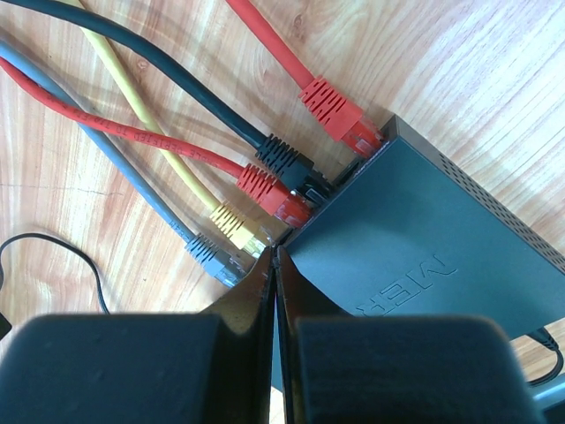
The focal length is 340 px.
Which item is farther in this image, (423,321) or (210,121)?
(210,121)

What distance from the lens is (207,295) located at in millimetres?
216

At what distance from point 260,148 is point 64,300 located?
22.2 centimetres

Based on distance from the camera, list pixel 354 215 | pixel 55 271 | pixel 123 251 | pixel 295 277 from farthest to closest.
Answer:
pixel 55 271
pixel 123 251
pixel 354 215
pixel 295 277

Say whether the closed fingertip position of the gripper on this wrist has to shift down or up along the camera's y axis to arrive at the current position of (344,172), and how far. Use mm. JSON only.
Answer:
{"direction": "up", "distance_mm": 36}

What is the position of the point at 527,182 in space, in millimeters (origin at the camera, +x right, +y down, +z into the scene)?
(98, -11, 133)

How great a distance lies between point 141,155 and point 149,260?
0.07 m

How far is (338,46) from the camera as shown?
125 millimetres

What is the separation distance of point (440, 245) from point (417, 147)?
0.04 metres

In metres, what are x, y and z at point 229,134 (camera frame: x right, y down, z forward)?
(-0.022, -0.034, 0.154)

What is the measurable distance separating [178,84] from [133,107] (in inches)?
1.32

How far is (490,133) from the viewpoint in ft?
0.42

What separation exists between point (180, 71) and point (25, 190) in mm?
148

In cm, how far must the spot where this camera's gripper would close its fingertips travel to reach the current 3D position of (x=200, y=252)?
4.9

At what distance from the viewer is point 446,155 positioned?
135 millimetres

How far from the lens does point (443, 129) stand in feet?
0.43

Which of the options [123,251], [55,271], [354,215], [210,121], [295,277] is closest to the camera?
[295,277]

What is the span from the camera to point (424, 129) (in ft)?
0.43

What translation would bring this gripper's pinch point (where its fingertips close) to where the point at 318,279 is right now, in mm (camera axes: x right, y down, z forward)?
(19, 10, 2)

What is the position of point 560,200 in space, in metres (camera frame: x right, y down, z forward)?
(0.111, -0.004, 0.133)

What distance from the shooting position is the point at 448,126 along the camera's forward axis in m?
0.13

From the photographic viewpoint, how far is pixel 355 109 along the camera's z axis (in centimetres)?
12.0

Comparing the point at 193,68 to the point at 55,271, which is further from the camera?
the point at 55,271

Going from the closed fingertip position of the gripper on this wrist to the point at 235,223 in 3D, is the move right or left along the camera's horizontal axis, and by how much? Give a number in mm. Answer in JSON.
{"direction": "left", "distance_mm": 19}

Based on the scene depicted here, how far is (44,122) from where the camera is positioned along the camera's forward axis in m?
0.18

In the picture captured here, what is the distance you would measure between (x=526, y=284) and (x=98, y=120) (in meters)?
0.19

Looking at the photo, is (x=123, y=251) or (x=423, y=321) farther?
(x=123, y=251)
